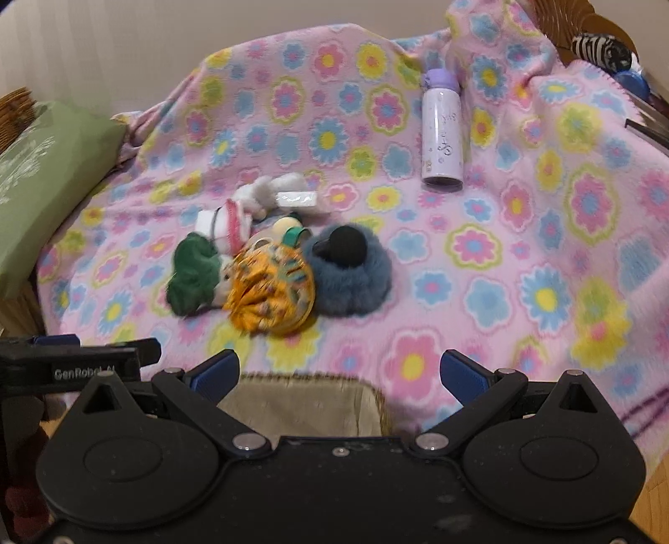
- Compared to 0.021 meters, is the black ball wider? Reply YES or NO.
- YES.
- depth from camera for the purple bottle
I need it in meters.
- 0.406 meters.
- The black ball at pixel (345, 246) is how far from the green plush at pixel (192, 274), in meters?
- 0.156 meters.
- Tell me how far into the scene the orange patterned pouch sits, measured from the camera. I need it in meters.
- 0.258 meters.
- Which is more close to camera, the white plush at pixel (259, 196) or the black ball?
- The black ball.
